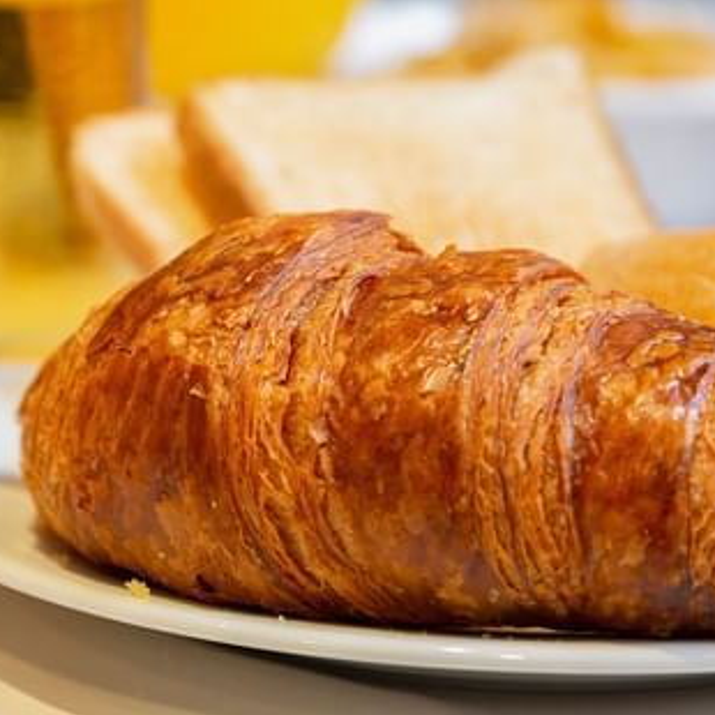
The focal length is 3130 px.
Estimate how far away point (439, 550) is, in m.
0.481
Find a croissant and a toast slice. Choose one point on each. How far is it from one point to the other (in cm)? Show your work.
Croissant: at (430, 448), depth ≈ 48.0 cm
Toast slice: at (423, 155), depth ≈ 64.8 cm
Gap in the image plane ≈ 5.3 cm
Depth gap = 64.8 − 48.0 = 16.8 cm
Straight-line distance = √(gap in the image plane² + depth gap²) = √(5.3² + 16.8²) = 17.6 cm
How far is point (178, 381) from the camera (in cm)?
49.6
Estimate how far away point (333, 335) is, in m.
0.492
